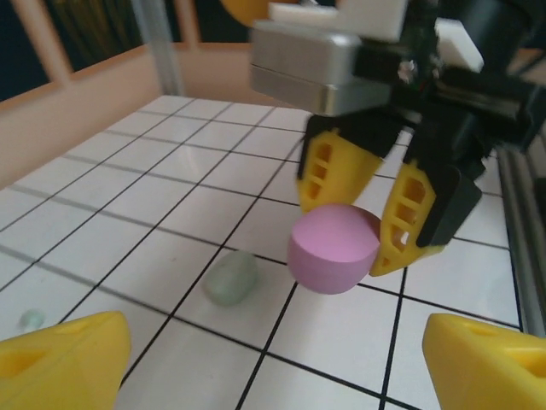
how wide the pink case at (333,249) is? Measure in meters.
That'd be about 0.041 m.
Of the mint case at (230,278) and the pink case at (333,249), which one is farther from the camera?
I think the mint case.
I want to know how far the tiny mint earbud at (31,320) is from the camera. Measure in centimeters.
About 32.1 cm from the camera.
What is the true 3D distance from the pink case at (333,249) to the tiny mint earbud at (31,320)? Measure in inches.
Somewhere around 12.6 in.
